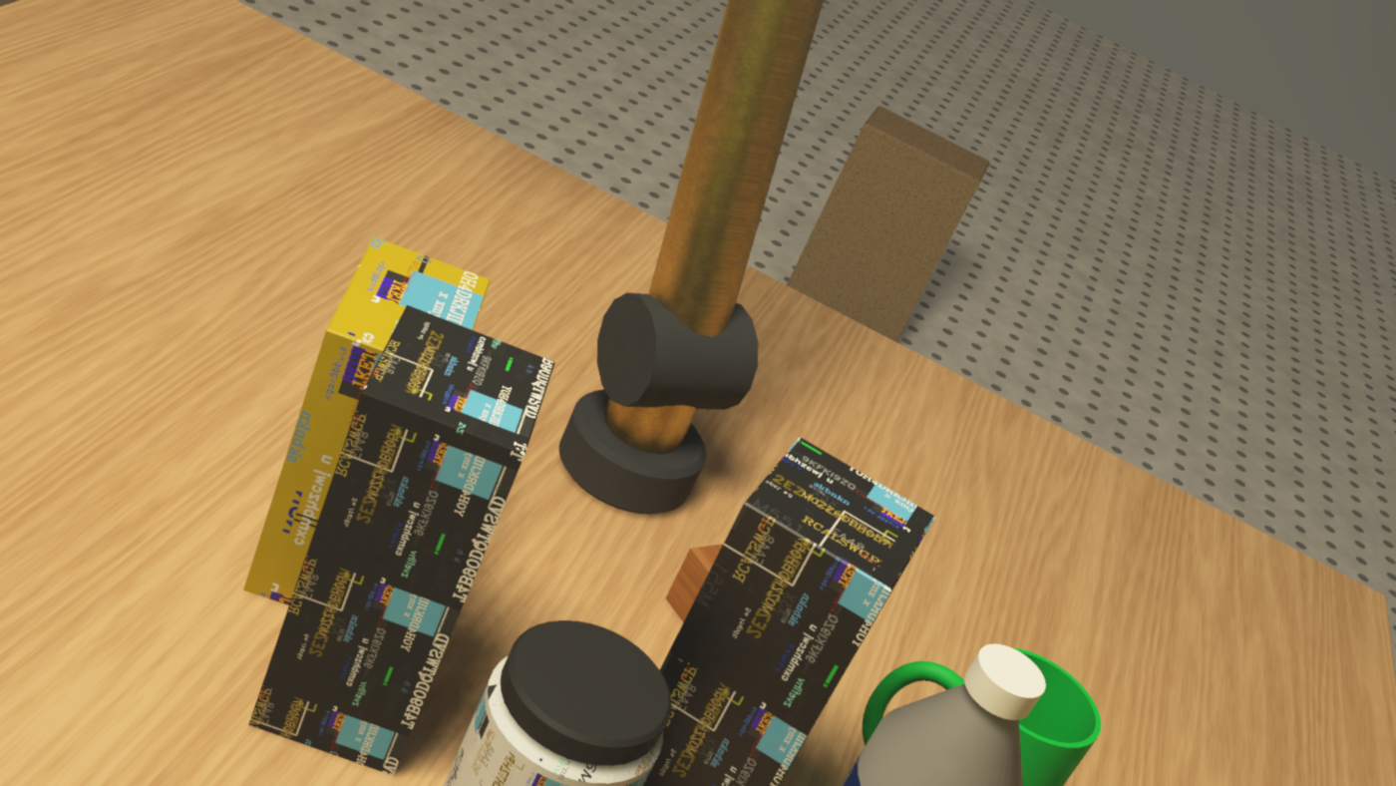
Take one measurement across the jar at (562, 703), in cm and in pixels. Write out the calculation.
True size ≈ 8.0 cm
Endpoints: (480, 703), (670, 703)
Size in pixels = 670 - 480 = 190 px
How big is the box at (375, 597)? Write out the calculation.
True size ≈ 20.5 cm
Endpoints: (318, 748), (478, 332)
Size in pixels = √((478 - 318)² + (748 - 332)²) = 446 px
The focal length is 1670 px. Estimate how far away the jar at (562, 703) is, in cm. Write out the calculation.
Distance from the camera = focal length · true size / size in pixels = 1670 · 8.0 / 190 = 70.3 cm
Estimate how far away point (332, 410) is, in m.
0.77
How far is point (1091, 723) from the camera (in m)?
0.82
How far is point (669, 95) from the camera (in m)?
3.29
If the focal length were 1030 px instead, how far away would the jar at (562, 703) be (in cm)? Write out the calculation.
Distance from the camera = focal length · true size / size in pixels = 1030 · 8.0 / 190 = 43.4 cm
